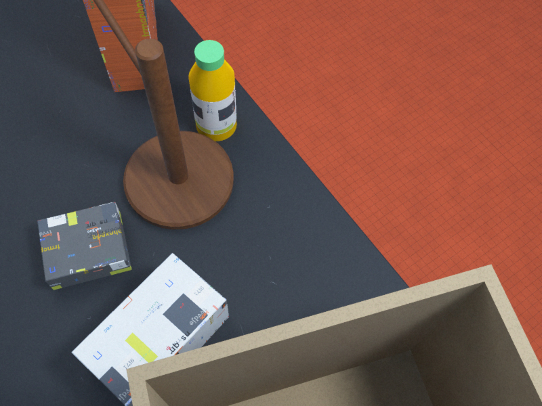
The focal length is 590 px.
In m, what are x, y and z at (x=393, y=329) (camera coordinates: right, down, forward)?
(0.099, 0.102, 0.478)

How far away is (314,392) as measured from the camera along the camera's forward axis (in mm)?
588

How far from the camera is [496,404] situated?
1.456 feet

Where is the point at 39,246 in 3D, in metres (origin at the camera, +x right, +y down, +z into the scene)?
(-0.254, 0.048, 0.651)

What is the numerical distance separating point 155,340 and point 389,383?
23.6 centimetres

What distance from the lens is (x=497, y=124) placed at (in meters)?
1.818

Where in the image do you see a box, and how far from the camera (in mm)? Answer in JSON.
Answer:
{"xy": [153, 325], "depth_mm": 553}

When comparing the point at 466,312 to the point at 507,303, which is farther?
the point at 466,312

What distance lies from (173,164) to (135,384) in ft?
0.987

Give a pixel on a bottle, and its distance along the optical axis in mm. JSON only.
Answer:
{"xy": [213, 92], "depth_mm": 633}

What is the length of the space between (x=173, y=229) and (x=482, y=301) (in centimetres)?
35.6

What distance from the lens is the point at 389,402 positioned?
0.585 metres

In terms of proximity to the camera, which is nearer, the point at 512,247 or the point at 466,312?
the point at 466,312

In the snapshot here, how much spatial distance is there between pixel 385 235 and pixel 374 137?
319mm

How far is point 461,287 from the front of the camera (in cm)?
41.2

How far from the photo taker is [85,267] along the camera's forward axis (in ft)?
2.003

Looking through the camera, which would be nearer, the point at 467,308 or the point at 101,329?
the point at 467,308

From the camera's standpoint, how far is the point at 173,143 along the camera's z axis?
1.965 feet

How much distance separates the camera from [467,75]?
6.233 ft
